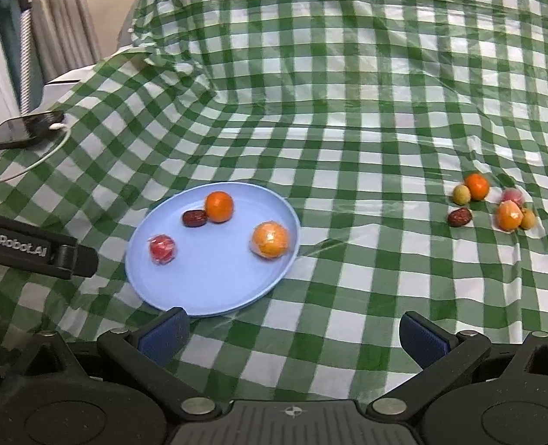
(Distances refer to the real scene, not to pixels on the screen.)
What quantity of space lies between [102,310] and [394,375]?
29.2 cm

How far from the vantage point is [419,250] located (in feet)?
1.084

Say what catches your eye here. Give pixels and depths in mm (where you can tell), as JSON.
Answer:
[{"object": "black phone", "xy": [22, 133]}, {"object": "dark red date", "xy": [194, 218], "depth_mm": 389}, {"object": "wrapped red fruit", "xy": [163, 249], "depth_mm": 344}, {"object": "light blue plate", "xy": [211, 287], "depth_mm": 326}, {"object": "wrapped orange fruit", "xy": [270, 239], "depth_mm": 331}]

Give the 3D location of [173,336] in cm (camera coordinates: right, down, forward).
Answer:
(-3.7, 4.1, 10.9)

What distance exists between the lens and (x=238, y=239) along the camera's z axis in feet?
1.224

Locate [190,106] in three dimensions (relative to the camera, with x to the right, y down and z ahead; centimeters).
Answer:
(-16.1, -22.2, 58.3)

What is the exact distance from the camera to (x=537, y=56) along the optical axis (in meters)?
0.408

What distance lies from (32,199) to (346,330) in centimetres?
37.5

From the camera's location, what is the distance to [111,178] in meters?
0.415

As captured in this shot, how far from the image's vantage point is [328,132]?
52.2 cm

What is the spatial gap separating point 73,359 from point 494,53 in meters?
0.691

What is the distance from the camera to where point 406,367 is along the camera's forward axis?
0.765ft

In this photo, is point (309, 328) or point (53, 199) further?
point (53, 199)

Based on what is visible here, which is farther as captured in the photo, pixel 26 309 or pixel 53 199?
pixel 53 199

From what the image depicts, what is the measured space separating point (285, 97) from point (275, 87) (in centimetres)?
3.0

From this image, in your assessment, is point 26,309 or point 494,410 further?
point 26,309

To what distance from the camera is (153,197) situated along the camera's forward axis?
44.1cm

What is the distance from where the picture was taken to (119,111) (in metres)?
0.449
